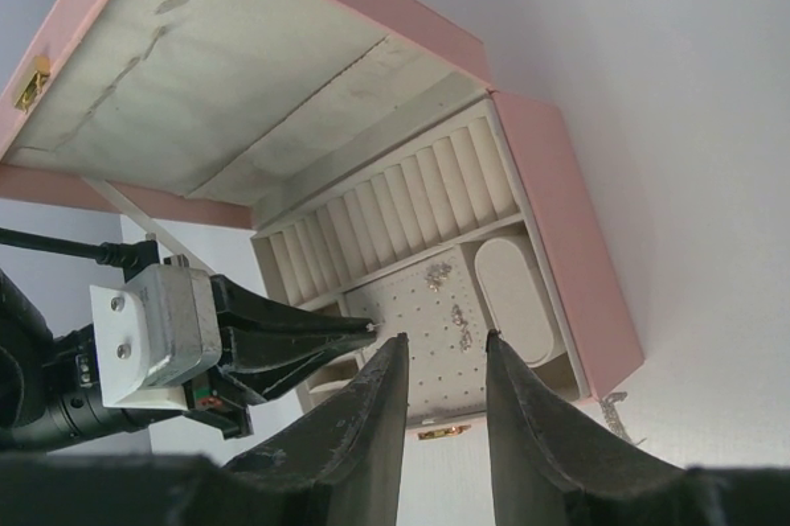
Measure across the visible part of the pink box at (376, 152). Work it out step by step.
Physical span ≈ 29.3 cm
Endpoints: (37, 33), (600, 232)
Apparent span = √((600 - 37)² + (232 - 33)²) = 597 px
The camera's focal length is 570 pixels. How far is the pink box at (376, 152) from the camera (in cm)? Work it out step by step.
Depth = focal length · physical span / apparent span = 570 · 29.3 / 597 = 28.0 cm
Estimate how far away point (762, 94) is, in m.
0.297
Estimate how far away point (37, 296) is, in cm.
68.2
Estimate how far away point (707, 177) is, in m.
0.318
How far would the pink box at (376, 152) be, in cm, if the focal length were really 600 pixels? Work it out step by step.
Depth = focal length · physical span / apparent span = 600 · 29.3 / 597 = 29.4 cm
